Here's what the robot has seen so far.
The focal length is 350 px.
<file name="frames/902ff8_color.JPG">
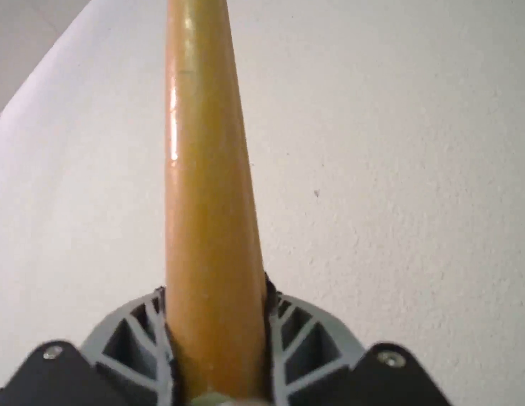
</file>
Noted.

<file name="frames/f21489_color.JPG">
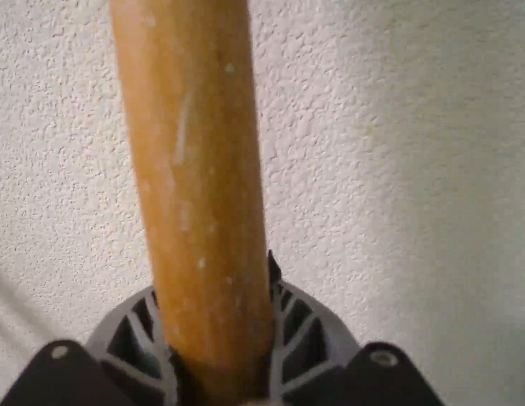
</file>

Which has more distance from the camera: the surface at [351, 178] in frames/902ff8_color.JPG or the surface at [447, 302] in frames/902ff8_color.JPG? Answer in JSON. {"value": "surface at [351, 178] in frames/902ff8_color.JPG"}
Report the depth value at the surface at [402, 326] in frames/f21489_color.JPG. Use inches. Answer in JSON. {"value_in": 8.9}
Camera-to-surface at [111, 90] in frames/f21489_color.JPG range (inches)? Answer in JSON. {"value_in": 6.8}
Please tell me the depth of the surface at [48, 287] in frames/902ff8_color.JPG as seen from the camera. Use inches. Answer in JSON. {"value_in": 29.7}
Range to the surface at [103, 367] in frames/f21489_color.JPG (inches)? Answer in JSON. {"value_in": 3.0}
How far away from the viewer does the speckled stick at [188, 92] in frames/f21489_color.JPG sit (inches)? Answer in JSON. {"value_in": 2.6}
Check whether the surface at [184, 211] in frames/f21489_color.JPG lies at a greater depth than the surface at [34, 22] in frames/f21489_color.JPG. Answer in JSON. {"value": false}
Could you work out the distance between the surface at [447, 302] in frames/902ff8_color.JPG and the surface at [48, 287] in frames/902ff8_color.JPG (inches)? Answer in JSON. {"value_in": 32.0}
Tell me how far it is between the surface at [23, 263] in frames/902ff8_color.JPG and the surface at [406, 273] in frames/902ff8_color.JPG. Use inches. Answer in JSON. {"value_in": 40.0}
